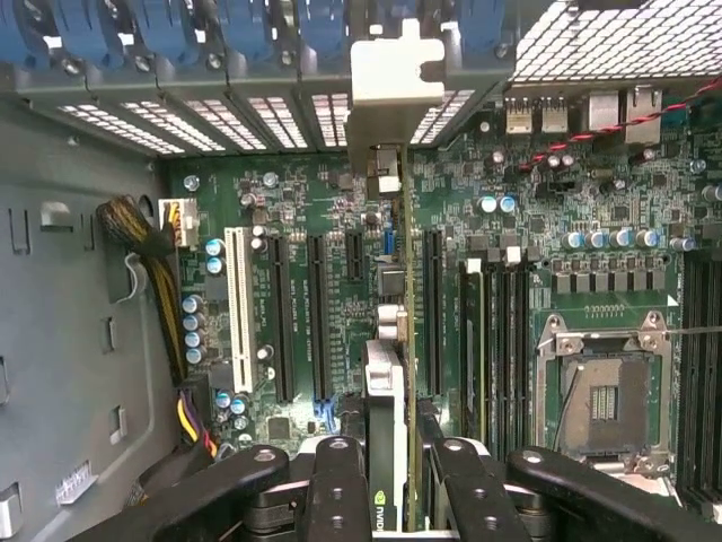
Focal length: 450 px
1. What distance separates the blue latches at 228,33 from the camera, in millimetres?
Close to 112 millimetres.
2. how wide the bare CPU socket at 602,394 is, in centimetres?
Close to 7.7 centimetres.
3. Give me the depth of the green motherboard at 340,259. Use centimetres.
The camera is 23.9 centimetres from the green motherboard at 340,259.
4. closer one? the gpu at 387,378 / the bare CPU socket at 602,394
Pretty sure it's the gpu.
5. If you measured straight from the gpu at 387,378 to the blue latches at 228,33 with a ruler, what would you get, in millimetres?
It comes to 105 millimetres.
